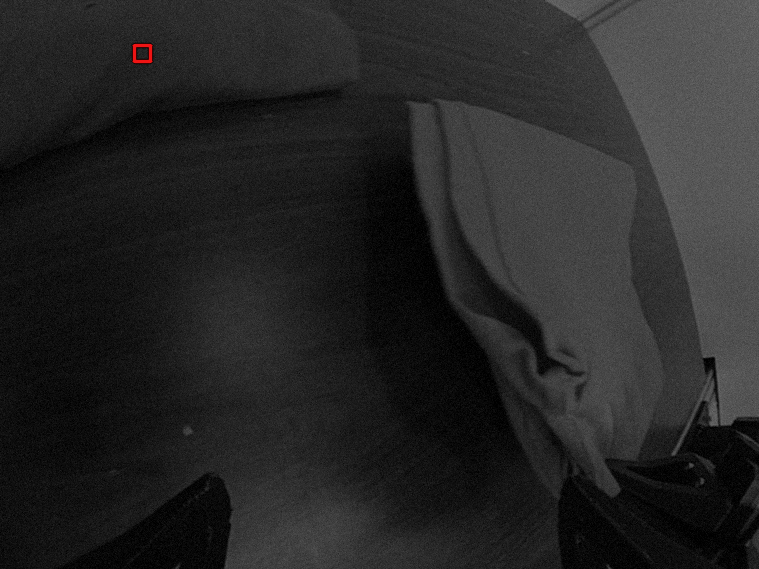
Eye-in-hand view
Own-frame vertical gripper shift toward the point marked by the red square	up
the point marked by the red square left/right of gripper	left
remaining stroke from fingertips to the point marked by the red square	10.0 cm
